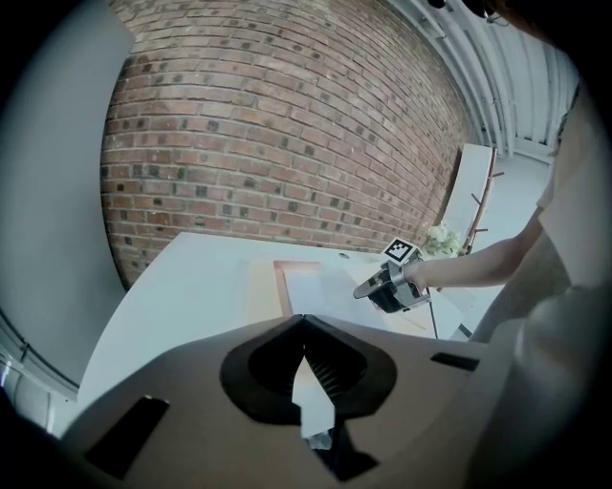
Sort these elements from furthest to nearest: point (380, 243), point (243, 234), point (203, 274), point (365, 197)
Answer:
1. point (380, 243)
2. point (365, 197)
3. point (243, 234)
4. point (203, 274)

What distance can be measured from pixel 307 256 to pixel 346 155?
483 mm

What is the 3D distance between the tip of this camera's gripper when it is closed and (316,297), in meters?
0.289

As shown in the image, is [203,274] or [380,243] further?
[380,243]

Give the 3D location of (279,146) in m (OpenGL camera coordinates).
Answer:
(-0.088, 0.368, -0.477)

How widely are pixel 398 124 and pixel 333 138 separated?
0.437 metres

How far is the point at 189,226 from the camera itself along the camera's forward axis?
492 millimetres

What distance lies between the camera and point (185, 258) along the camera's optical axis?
36.5 cm

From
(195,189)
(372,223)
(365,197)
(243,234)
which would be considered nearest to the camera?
(195,189)

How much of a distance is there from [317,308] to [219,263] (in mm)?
316

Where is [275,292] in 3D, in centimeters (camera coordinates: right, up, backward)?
(-5.5, -9.6, -27.8)

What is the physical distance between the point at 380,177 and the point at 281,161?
519 millimetres

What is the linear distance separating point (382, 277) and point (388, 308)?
3.32 inches

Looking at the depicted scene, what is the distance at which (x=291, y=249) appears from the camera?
61.9 cm

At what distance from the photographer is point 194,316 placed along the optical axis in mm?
230

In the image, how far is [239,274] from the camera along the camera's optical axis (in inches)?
15.34

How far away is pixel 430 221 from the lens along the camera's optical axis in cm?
103.9

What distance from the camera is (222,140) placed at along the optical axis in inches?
15.84

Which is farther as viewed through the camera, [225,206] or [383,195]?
[383,195]

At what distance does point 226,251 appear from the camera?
1.533 ft

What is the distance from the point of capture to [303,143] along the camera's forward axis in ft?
1.629

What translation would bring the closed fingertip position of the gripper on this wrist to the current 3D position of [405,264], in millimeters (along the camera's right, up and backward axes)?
(224, 9, -175)

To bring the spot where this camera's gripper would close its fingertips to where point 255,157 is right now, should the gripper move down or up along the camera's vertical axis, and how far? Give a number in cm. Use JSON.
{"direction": "up", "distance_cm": 37.5}

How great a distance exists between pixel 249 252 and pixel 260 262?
0.172m

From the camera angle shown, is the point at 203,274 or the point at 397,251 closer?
the point at 397,251

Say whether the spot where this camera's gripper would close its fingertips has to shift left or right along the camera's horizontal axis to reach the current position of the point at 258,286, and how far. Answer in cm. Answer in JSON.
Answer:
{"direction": "left", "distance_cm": 10.1}

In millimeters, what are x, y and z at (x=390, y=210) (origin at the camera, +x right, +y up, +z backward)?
(542, 212, -807)
